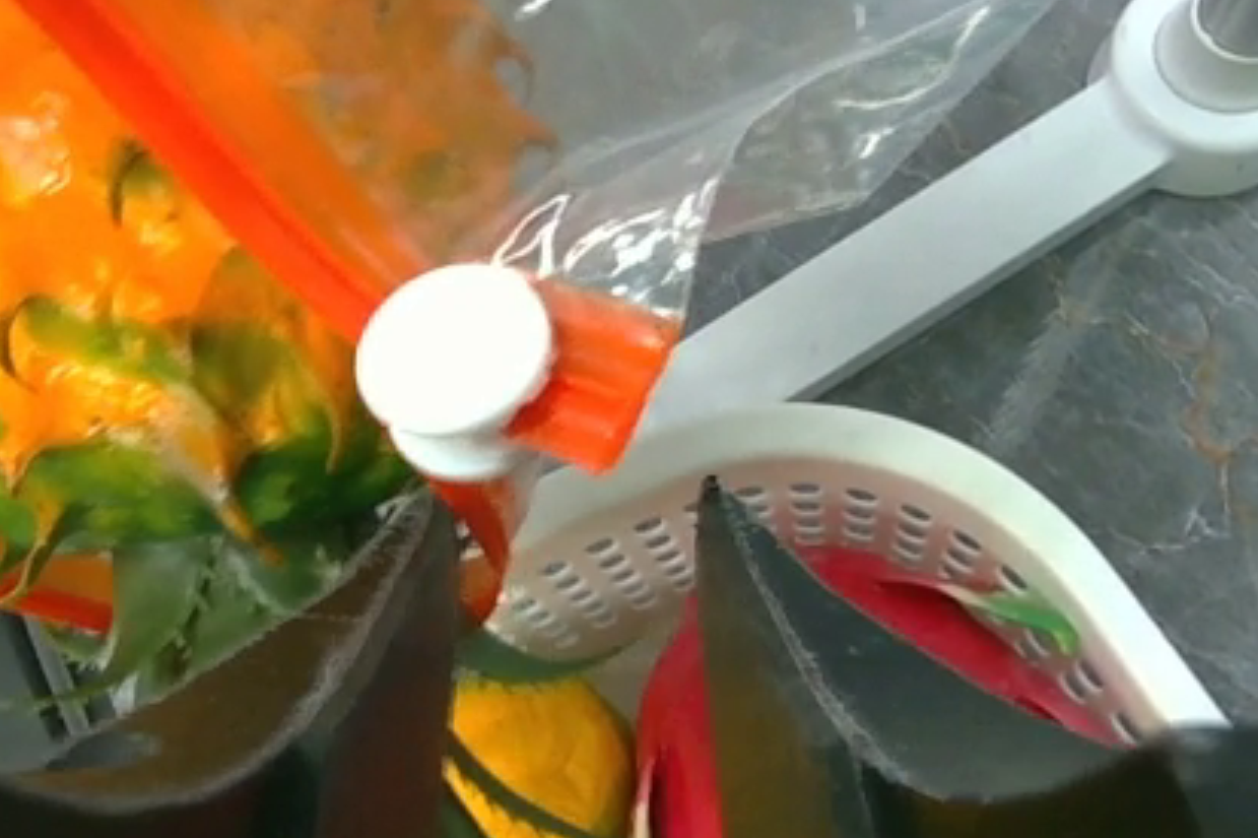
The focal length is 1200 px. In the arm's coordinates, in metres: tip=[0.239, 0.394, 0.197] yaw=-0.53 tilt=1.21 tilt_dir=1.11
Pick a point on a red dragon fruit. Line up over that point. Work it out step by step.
Red dragon fruit: pixel (671, 735)
Going straight down, the gripper lands at: (579, 522)
Offset right in the image: about -0.002 m
Offset up in the image: about -0.023 m
Image right, in the arm's axes = (cos(yaw), sin(yaw)) = (cos(-0.53), sin(-0.53)) = (0.863, -0.506)
Image up, in the arm's axes = (-sin(yaw), cos(yaw)) = (0.506, 0.863)
Move = offset right * image right + offset up * image up = -0.002 * (0.863, -0.506) + (-0.023) * (0.506, 0.863) = (-0.013, -0.019) m
Target = tip + move = (0.239, 0.394) + (-0.013, -0.019) = (0.226, 0.375) m
Length of the move = sqrt((-0.013)^2 + (-0.019)^2) = 0.023 m
Already lined up (within 0.02 m)? 0.023 >= 0.02, so no
